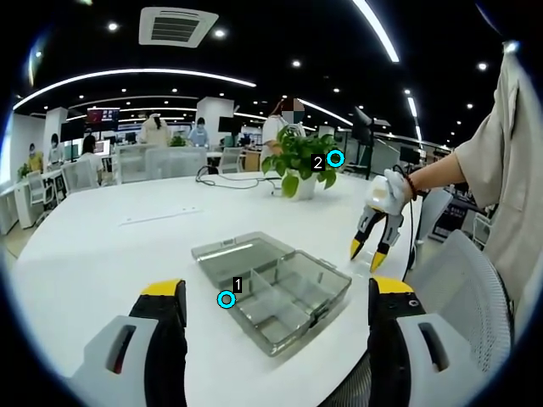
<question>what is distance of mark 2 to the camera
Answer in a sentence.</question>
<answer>I'd say 0.704 m.</answer>
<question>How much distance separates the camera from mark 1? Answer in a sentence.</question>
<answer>It's roughly 0.195 m from the lens.</answer>
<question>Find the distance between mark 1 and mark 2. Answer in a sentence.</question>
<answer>It comes to 0.672 m.</answer>
